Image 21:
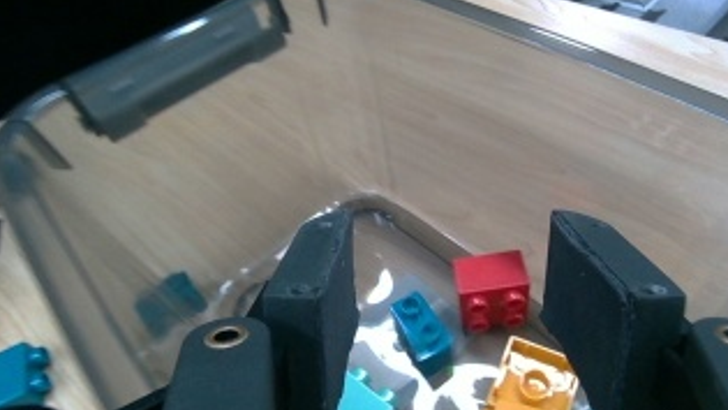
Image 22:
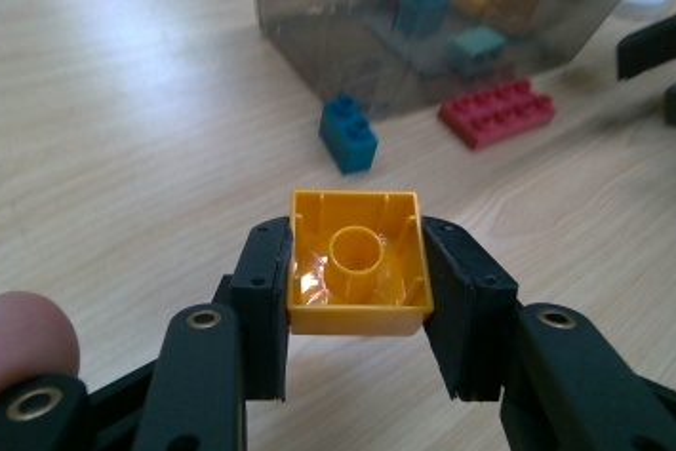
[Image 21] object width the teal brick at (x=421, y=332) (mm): 21
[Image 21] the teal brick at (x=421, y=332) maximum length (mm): 35
